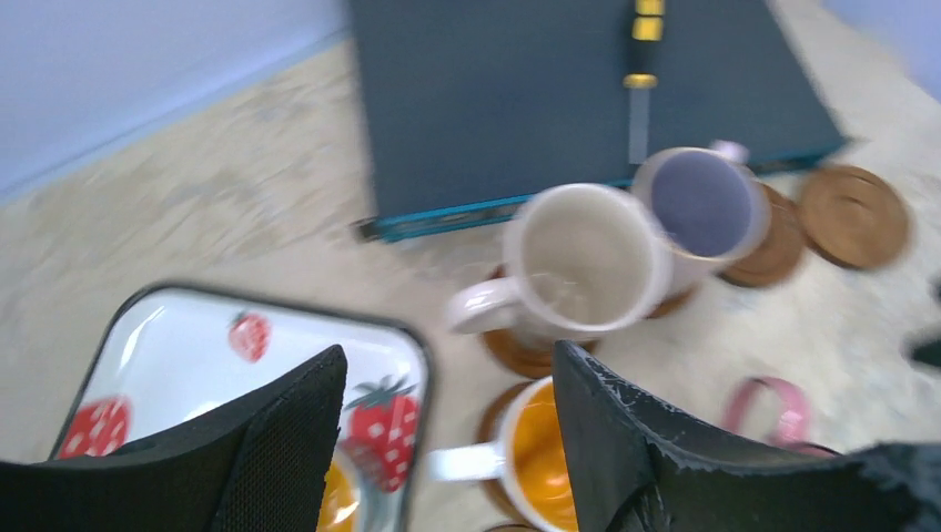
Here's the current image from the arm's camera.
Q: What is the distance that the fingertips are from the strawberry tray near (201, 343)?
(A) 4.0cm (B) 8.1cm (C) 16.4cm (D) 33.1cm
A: D
